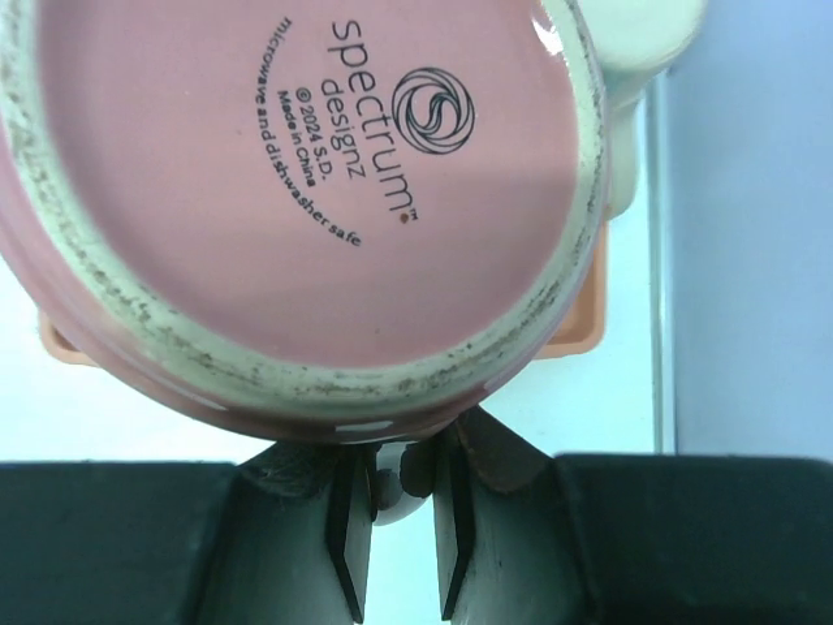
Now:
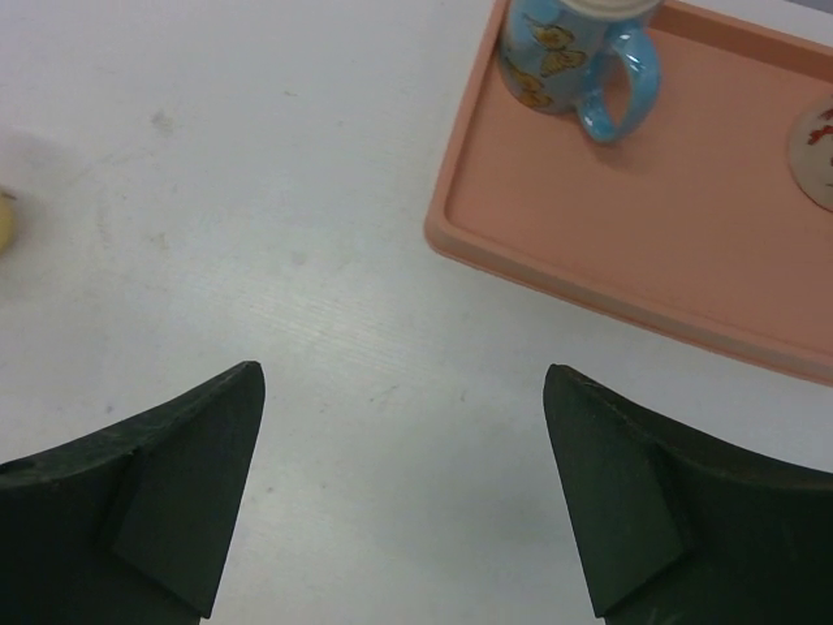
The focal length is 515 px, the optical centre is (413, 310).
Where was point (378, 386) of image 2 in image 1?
hidden
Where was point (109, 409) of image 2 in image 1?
out of view
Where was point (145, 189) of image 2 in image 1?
out of view
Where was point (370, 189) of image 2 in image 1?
out of view
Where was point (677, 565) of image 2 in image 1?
on the gripper
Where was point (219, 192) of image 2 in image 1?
out of view
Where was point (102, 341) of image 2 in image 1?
out of view
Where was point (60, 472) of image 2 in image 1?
on the gripper
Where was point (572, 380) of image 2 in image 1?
on the gripper
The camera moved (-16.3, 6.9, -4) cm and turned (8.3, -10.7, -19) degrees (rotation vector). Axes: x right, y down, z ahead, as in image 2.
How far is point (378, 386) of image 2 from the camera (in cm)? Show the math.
In image 1: hidden, so can't triangulate
Depth by eye ~ 36.9 cm
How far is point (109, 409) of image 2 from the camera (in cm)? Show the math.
In image 1: out of view, so can't triangulate
Depth by eye ~ 36.6 cm
